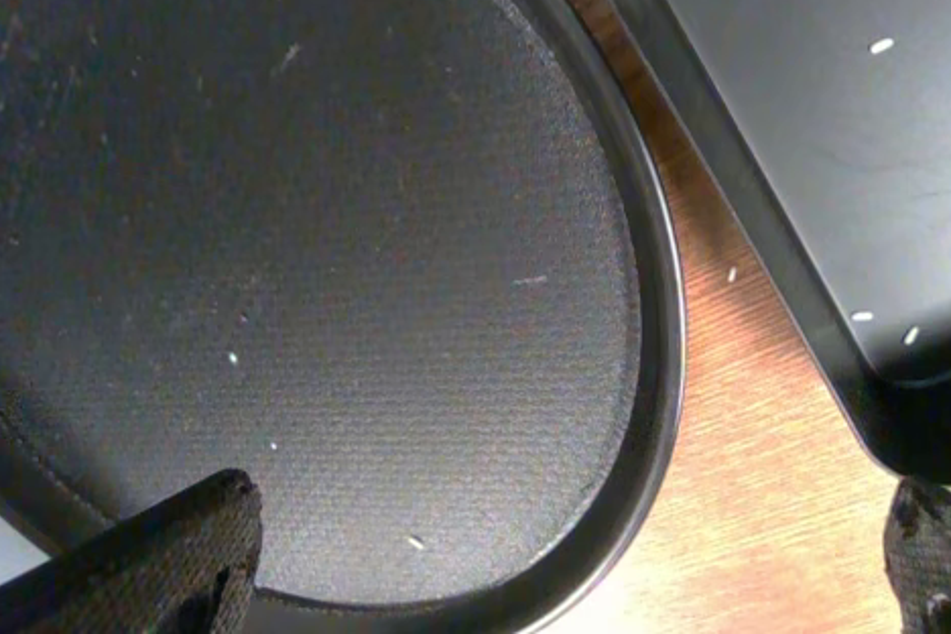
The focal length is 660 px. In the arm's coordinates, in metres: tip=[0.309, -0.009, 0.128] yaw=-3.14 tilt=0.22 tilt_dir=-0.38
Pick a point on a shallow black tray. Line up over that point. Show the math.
Shallow black tray: pixel (840, 208)
Going straight down, the gripper lands at: (650, 253)
Gap right in the picture ≈ 0.057 m
Gap up in the picture ≈ 0.014 m
Picture right, in the arm's axes = (cos(yaw), sin(yaw)) = (cos(-3.14), sin(-3.14)) = (-1.000, -0.002)
Picture up, in the arm's axes = (-sin(yaw), cos(yaw)) = (0.002, -1.000)
Move = gap right × picture right + gap up × picture up = 0.057 × (-1.000, -0.002) + 0.014 × (0.002, -1.000) = (-0.057, -0.014) m
Target = tip + move = (0.309, -0.009) + (-0.057, -0.014) = (0.252, -0.023) m
Length of the move = √((-0.057)² + (-0.014)²) = 0.059 m
Lined up to begin with (within 0.02 m)? 0.059 ≥ 0.02, so no
